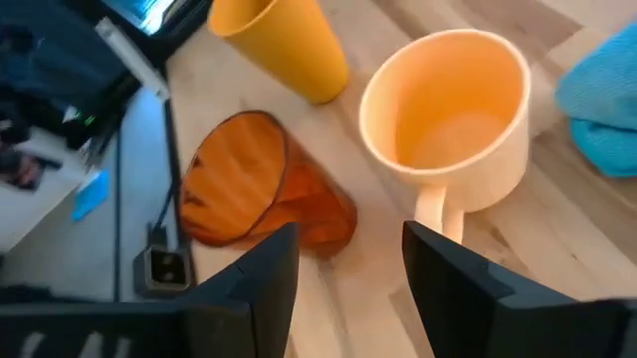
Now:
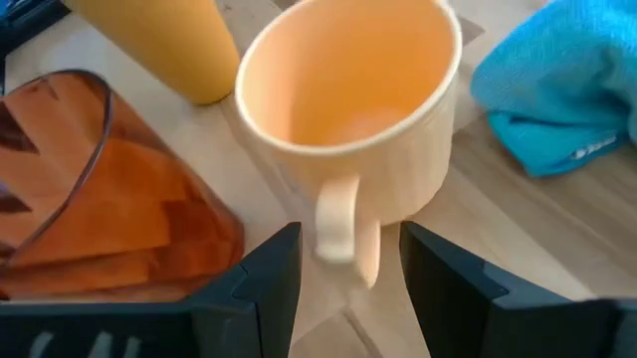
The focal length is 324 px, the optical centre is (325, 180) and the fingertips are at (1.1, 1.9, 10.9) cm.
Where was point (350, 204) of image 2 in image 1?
[439, 205]
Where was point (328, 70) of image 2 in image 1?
[425, 93]
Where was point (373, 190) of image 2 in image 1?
[457, 192]
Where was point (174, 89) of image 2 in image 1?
[297, 92]
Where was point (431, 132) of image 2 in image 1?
[503, 156]
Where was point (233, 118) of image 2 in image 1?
[344, 117]
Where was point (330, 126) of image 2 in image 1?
[426, 133]
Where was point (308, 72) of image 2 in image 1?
[409, 97]
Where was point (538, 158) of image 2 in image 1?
[612, 163]
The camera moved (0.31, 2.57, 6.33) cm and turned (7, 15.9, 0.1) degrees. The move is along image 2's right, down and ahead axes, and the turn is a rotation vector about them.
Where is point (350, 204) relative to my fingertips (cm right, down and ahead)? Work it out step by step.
In image 1: (439, 205)
Lens distortion: small
With the camera's turn undone = (439, 205) rotated by (-7, -15.9, -0.1) degrees = (346, 243)
Disparity in y = 243 - 204 = 39 px
Pixels from centre = 243 - 180 = 63 px
Depth = (focal length * move down - pixels from centre * move ahead) / disparity = (324 * 2.57 - 63 * 6.33) / 39 = (832.68 - 398.79) / 39 = 433.89 / 39 = 11.1 cm
Right of the camera = (x - centre x) * depth / focal length = (350 - 325) * 11.1 / 324 = 0.9 cm
Down from the camera = (y - centre y) * depth / focal length = (204 - 180) * 11.1 / 324 = 0.8 cm
Offset = (right, down, depth) - fingertips = (0.9, 0.8, 11.1) - (1.1, 1.9, 10.9) = (-0.2, -1.1, 0.2) cm
Between the fingers? maybe
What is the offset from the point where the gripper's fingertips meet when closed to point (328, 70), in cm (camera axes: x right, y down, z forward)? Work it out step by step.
In image 1: (425, 93)
Lens distortion: small
With the camera's turn undone = (425, 93) rotated by (-7, -15.9, -0.1) degrees = (331, 137)
Disparity in y = 137 - 70 = 67 px
Pixels from centre = 137 - 180 = -43 px
Depth = (focal length * move down - pixels from centre * move ahead) / disparity = (324 * 2.57 - (-43) * 6.33) / 67 = (832.68 - (-272.19)) / 67 = 1104.87 / 67 = 16.5 cm
Right of the camera = (x - centre x) * depth / focal length = (328 - 325) * 16.5 / 324 = 0.2 cm
Down from the camera = (y - centre y) * depth / focal length = (70 - 180) * 16.5 / 324 = -5.6 cm
Offset = (right, down, depth) - fingertips = (0.2, -5.6, 16.5) - (1.1, 1.9, 10.9) = (-0.9, -7.5, 5.6) cm
Between the fingers? no
